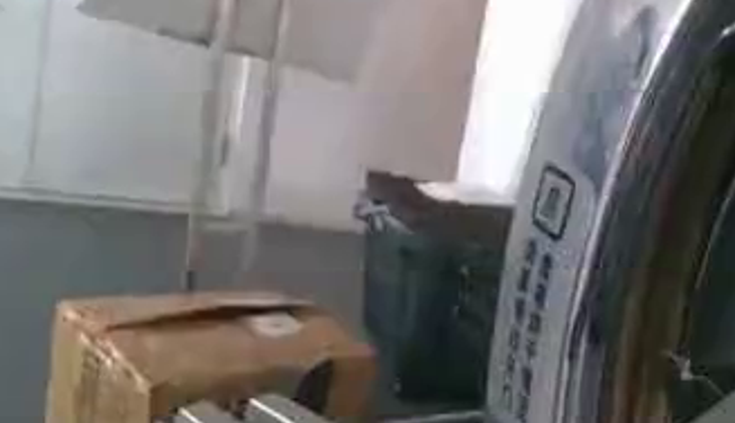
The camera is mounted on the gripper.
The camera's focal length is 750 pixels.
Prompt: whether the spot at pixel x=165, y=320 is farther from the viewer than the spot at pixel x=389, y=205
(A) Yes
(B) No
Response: B

